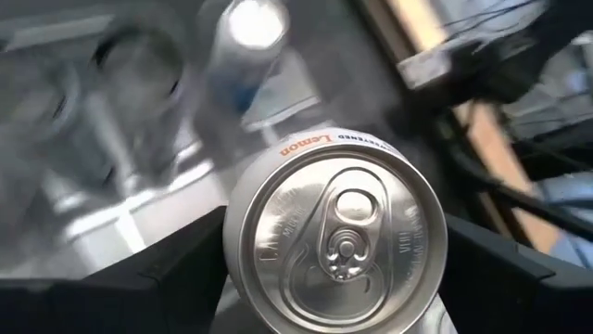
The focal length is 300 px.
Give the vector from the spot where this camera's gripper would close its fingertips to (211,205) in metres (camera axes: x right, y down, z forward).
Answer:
(-0.110, 0.021, 0.233)

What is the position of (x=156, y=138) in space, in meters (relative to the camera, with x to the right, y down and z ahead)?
(-0.162, -0.036, 0.338)

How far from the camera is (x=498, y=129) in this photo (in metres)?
0.576

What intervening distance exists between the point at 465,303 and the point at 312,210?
0.048m

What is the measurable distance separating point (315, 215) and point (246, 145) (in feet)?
1.023

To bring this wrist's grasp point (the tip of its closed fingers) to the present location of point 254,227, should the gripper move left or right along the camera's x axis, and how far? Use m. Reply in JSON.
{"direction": "left", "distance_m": 0.022}

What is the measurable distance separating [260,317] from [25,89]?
0.372 meters

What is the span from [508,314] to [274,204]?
0.059 metres

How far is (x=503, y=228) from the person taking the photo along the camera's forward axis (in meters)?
0.520

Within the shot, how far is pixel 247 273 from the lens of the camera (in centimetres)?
7.6

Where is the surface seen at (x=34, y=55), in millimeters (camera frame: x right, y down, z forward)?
(-279, -122, 314)

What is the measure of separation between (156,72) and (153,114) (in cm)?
5.5

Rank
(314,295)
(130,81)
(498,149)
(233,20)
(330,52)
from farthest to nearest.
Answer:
(498,149) → (330,52) → (130,81) → (233,20) → (314,295)

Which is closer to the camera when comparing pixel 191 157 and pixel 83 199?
pixel 83 199

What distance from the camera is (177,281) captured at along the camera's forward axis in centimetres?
6.7

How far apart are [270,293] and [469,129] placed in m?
0.566

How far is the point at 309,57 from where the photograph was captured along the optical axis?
0.451 m

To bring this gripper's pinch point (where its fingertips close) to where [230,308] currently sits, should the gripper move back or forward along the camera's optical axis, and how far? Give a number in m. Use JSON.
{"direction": "forward", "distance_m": 0.214}

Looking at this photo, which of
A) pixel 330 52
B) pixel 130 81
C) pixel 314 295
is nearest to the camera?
pixel 314 295

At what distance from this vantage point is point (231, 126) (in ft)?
1.235

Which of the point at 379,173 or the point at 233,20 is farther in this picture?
the point at 233,20

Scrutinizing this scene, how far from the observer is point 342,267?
78 millimetres

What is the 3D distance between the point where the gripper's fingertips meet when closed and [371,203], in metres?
0.034

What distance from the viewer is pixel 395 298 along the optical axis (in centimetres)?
7.9

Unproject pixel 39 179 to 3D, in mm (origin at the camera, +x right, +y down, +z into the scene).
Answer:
(-252, 9, 288)

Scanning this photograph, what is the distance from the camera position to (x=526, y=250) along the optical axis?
7.2cm

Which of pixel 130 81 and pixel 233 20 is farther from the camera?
pixel 130 81
